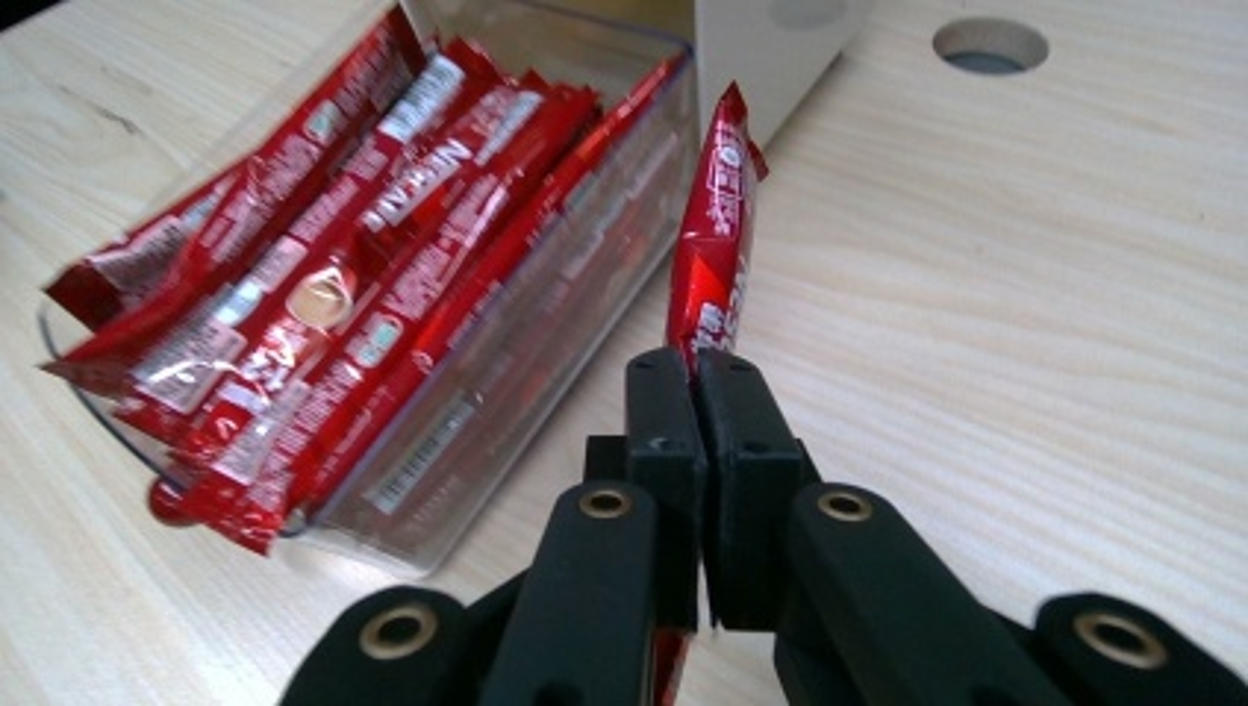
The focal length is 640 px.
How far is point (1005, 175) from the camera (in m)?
0.247
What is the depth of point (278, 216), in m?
0.183
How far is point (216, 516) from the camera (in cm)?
13.6
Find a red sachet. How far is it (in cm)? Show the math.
Location: (286, 169)
Edge pixels: (80, 386), (415, 39)
Size in pixels = √((415 − 80)² + (386 − 39)²) = 482 px
True size ≈ 14.4 cm
Depth = focal length × true size / size in pixels = 640 × 14.4 / 482 = 19.1 cm
